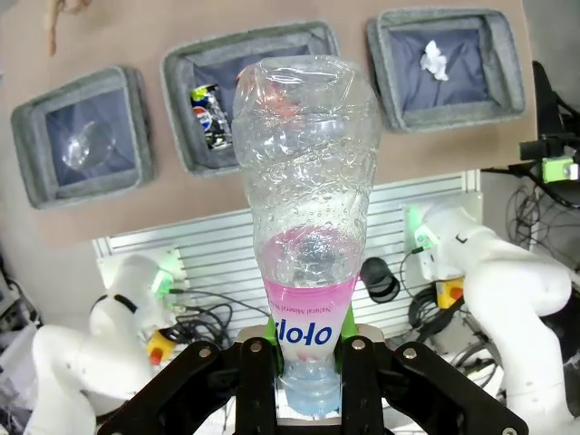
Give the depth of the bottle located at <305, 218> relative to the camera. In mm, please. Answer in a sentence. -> Measured from the camera, the bottle located at <305, 218> is 97 millimeters away.
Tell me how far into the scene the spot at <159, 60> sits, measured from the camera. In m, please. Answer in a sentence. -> In this image, the depth of the spot at <159, 60> is roughly 0.519 meters.
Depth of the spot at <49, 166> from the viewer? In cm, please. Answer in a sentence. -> The spot at <49, 166> lies at roughly 55.3 centimeters from the camera.
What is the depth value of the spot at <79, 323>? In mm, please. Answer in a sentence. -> The camera is separated from the spot at <79, 323> by 1705 millimeters.
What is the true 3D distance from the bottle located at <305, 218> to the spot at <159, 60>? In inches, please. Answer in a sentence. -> The real-world distance between the bottle located at <305, 218> and the spot at <159, 60> is approximately 22.6 inches.
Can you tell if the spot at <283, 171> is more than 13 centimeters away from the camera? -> No.
